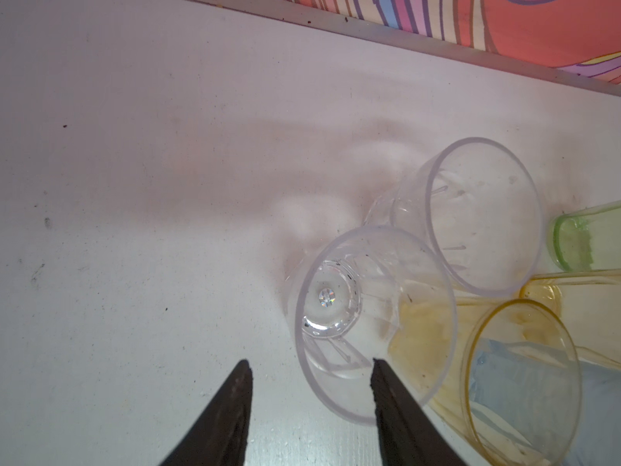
[request] From where this photo was taken, how far away is the spot at pixel (333, 110)?
[reply] 22.6 centimetres
[request] Depth of the white table near (98, 201) from the viewer?
[reply] 17.3 centimetres
[request] How far does the white table near (98, 201) sit from the spot at pixel (286, 178)?
[reply] 12.8 centimetres
